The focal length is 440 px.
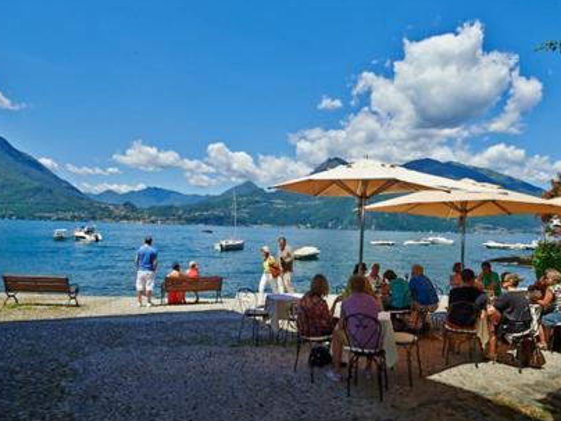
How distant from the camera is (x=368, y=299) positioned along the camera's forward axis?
559 cm

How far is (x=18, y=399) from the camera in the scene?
5017 mm

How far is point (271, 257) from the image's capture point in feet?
39.0

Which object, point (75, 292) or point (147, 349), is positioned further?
point (75, 292)

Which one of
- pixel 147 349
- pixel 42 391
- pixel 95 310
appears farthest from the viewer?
pixel 95 310

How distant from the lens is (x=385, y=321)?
5.60 metres

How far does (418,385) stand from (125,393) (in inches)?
142

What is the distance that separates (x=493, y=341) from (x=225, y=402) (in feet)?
14.3

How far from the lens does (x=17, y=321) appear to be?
9723mm

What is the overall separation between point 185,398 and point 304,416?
142cm

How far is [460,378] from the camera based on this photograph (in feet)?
19.7

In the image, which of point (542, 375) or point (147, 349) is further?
point (147, 349)

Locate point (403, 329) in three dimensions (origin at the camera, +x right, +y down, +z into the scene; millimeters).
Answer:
(2111, 2047, 7682)

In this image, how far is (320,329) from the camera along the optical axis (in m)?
6.20

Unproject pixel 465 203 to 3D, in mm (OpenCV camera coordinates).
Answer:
(3651, -145, 8765)

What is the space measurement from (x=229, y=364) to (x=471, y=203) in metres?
5.59

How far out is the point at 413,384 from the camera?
18.9 feet

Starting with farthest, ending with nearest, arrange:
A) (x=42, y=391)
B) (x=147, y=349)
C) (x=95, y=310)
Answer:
1. (x=95, y=310)
2. (x=147, y=349)
3. (x=42, y=391)

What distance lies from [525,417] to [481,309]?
6.67ft

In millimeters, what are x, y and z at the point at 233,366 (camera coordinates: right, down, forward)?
(-673, 2239, 6428)

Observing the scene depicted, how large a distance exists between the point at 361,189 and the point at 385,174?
1094 millimetres

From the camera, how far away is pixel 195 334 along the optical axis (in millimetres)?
8587

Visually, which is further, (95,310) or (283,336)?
(95,310)
